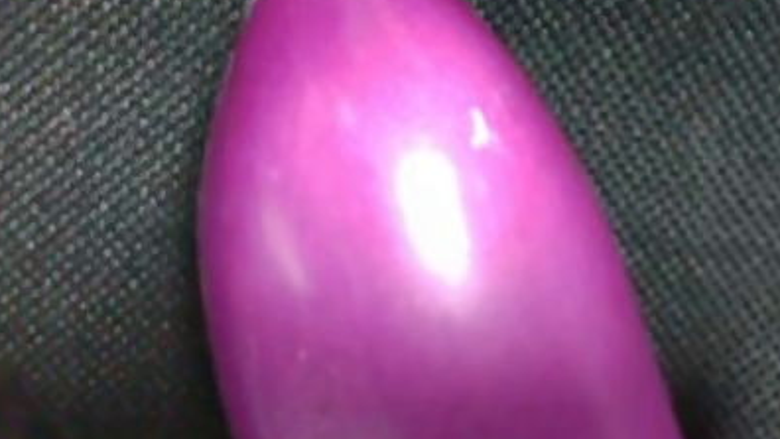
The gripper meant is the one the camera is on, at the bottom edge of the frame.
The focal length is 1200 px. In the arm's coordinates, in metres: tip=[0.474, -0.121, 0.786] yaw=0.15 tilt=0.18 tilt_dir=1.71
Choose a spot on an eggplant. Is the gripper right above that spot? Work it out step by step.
Eggplant: pixel (434, 325)
Where the gripper would land: (478, 423)
Gap right in the image ≈ -0.004 m
Gap up in the image ≈ 0.011 m
Image right, in the arm's axes = (cos(yaw), sin(yaw)) = (cos(0.15), sin(0.15)) = (0.989, 0.149)
Image up, in the arm's axes = (-sin(yaw), cos(yaw)) = (-0.149, 0.989)
Move = gap right × image right + gap up × image up = -0.004 × (0.989, 0.149) + 0.011 × (-0.149, 0.989) = (-0.006, 0.010) m
New position = tip + move = (0.474, -0.121) + (-0.006, 0.010) = (0.468, -0.111) m
Length of the move = √((-0.006)² + 0.010²) = 0.012 m
Lined up (within 0.02 m)? 0.012 < 0.02, so yes
